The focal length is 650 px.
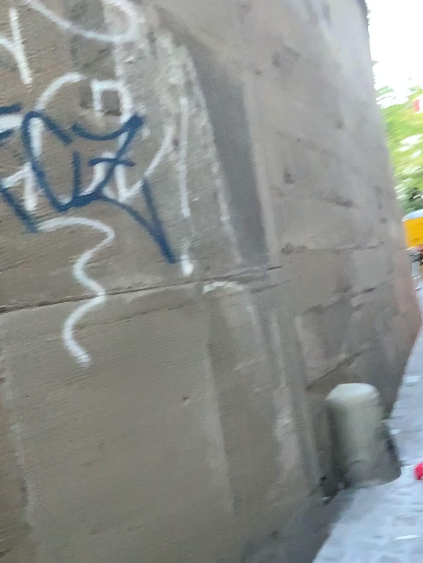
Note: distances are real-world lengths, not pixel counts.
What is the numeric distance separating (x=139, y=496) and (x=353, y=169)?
117 inches

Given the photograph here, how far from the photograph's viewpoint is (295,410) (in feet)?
8.55

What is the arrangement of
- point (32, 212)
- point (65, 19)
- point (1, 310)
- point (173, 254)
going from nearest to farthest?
point (1, 310) → point (32, 212) → point (65, 19) → point (173, 254)

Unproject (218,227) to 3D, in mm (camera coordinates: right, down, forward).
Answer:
(25, -189, 2282)

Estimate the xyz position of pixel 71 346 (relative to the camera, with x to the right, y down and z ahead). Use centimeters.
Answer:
(-33, 15, 154)

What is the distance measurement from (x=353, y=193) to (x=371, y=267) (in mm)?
480

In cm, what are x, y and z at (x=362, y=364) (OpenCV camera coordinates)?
(86, 48, 375)

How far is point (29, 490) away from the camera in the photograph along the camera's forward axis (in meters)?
1.36

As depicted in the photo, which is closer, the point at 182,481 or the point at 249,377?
the point at 182,481

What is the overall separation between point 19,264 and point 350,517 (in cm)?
199

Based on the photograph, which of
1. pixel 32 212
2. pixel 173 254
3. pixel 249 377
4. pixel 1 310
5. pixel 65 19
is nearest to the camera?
pixel 1 310

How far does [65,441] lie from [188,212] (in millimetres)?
890

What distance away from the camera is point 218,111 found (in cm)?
242

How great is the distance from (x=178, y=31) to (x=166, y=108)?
1.08ft

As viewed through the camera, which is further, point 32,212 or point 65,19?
point 65,19

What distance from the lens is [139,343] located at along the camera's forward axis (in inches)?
70.5

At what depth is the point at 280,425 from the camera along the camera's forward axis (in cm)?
254

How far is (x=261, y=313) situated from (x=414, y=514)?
1.10 metres

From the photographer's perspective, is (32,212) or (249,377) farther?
(249,377)

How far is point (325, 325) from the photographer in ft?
11.5

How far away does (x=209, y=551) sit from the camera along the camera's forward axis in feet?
6.48

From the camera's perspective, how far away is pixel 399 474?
10.6 ft

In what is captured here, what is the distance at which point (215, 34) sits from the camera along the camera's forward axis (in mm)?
2531
